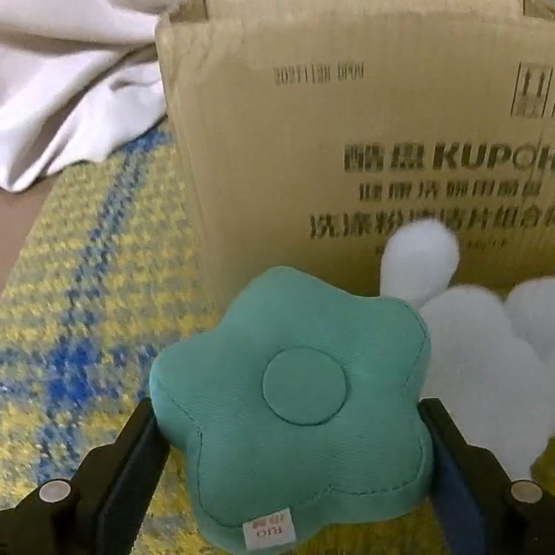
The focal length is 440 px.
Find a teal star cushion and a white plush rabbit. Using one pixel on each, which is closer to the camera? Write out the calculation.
Teal star cushion: at (295, 415), depth ≈ 9.9 cm
White plush rabbit: at (496, 349), depth ≈ 14.5 cm
Depths: 9.9 < 14.5
Closer to the camera: teal star cushion
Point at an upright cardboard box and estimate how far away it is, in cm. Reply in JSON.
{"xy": [403, 141], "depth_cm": 16.7}
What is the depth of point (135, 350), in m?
0.228
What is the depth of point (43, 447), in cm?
18.9
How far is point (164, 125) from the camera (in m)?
0.425
